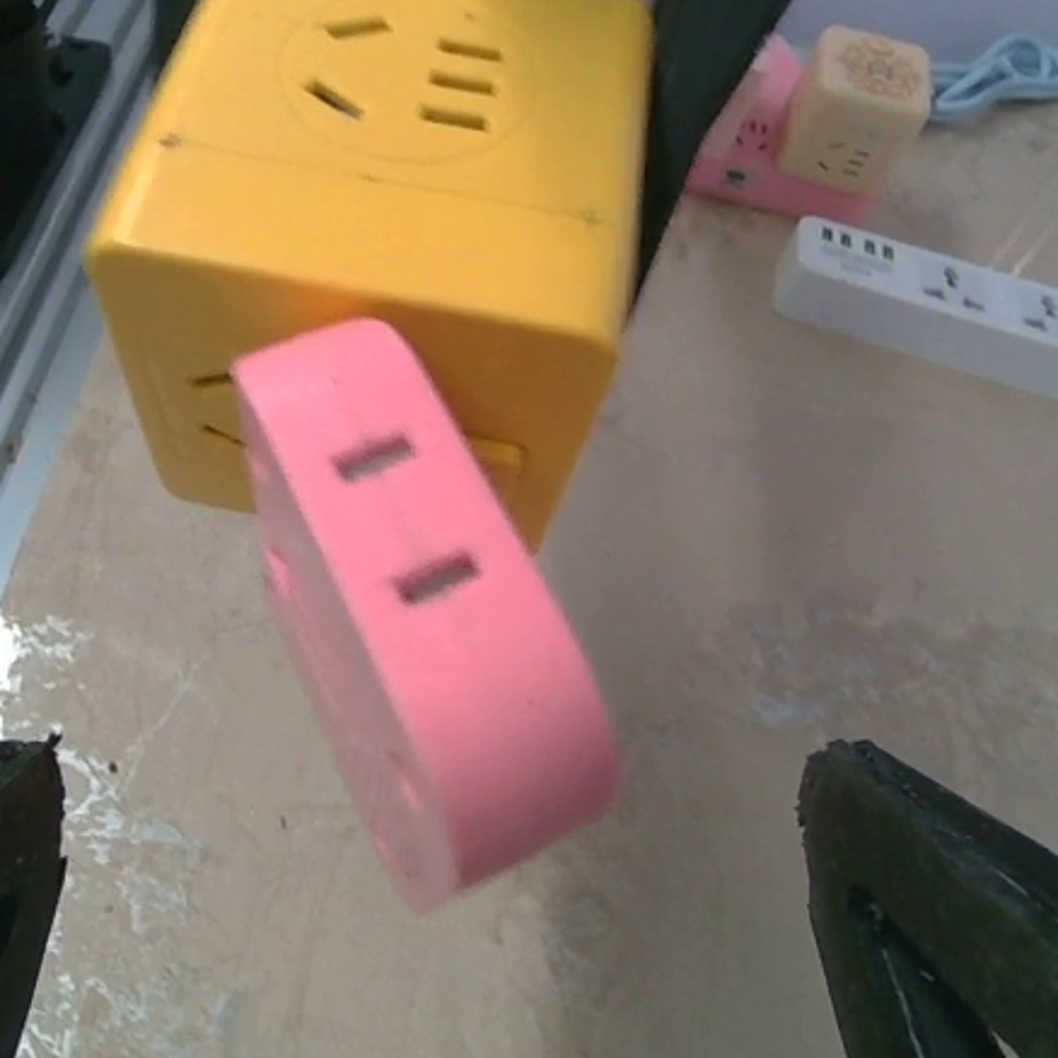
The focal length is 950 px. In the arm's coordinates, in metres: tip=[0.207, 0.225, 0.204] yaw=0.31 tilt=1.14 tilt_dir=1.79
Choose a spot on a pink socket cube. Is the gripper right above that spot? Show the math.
Pink socket cube: pixel (448, 672)
Going straight down, the gripper lands at: (429, 802)
Offset right in the picture: about -0.003 m
Offset up in the picture: about 0.001 m
Picture right, in the arm's axes = (cos(yaw), sin(yaw)) = (cos(0.31), sin(0.31)) = (0.952, 0.305)
Picture up, in the arm's axes = (-sin(yaw), cos(yaw)) = (-0.305, 0.952)
Move = offset right * picture right + offset up * picture up = -0.003 * (0.952, 0.305) + 0.001 * (-0.305, 0.952) = (-0.003, 0.000) m
Target = tip + move = (0.207, 0.225) + (-0.003, 0.000) = (0.204, 0.225) m
Distance to move = sqrt((-0.003)^2 + 0.000^2) = 0.003 m
Lined up (within 0.02 m)? 0.003 < 0.02, so yes
